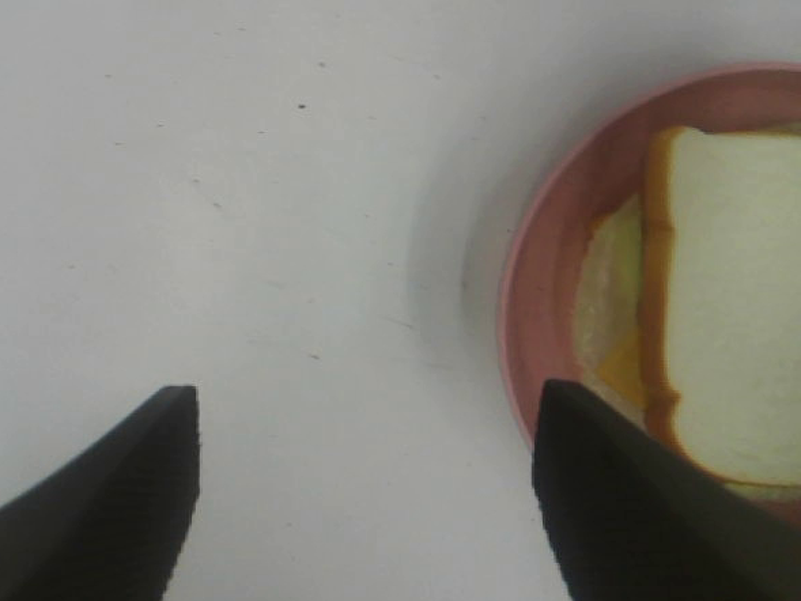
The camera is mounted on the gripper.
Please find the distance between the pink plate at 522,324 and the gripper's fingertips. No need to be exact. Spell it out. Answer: Eighteen centimetres
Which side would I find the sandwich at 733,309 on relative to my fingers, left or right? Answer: Right
